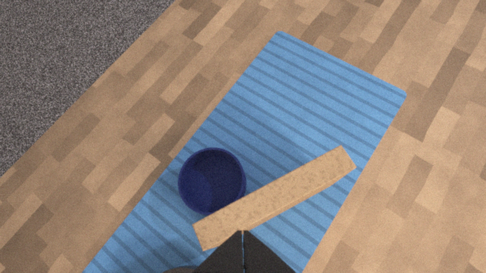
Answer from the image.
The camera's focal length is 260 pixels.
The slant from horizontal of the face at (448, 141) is 0°.
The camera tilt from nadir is 21°.
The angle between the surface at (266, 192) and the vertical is 90°.
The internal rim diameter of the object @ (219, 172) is 7.8 cm.
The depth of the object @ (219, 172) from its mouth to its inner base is 2.9 cm.
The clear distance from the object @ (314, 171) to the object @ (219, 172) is 0.7 cm.
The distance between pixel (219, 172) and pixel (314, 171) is 15.4 cm.
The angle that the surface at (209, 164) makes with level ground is 0°.
